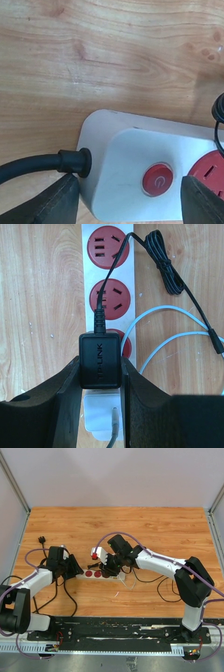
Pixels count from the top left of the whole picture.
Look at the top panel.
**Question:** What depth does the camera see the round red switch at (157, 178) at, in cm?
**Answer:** 14.5 centimetres.

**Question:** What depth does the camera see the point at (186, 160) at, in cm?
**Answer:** 15.1 centimetres.

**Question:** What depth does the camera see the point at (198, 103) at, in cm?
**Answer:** 18.5 centimetres.

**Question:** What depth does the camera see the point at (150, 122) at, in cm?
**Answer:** 15.3 centimetres.

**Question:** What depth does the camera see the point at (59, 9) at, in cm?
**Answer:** 14.0 centimetres.

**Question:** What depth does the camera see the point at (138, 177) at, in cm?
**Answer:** 14.2 centimetres.

